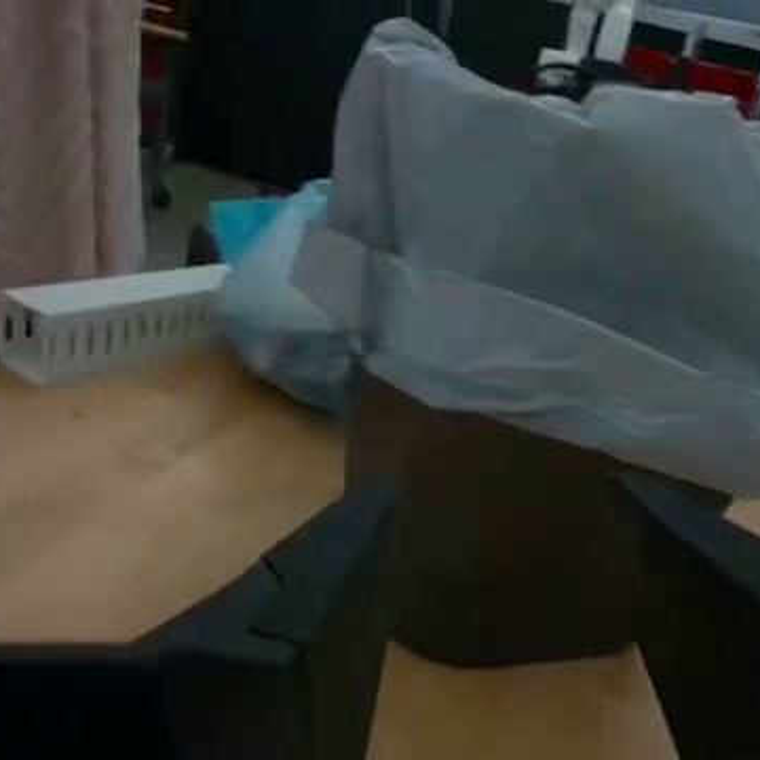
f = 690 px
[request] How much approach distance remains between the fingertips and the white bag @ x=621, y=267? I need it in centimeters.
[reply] 12.4 centimeters
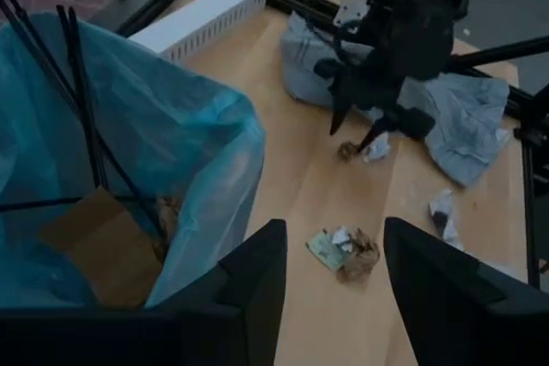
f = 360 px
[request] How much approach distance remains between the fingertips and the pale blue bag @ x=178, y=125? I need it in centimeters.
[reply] 19.5 centimeters
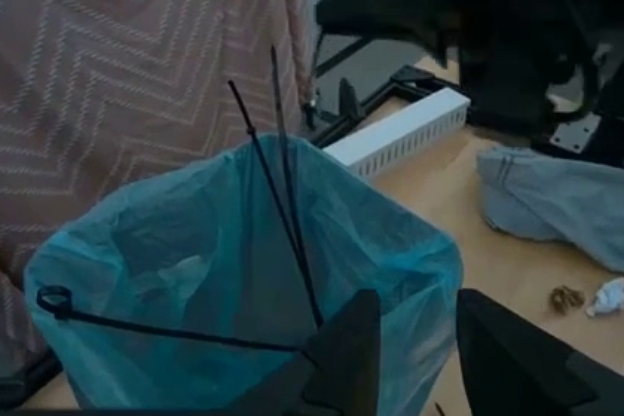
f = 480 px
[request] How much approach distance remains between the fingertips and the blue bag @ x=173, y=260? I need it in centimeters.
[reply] 21.0 centimeters
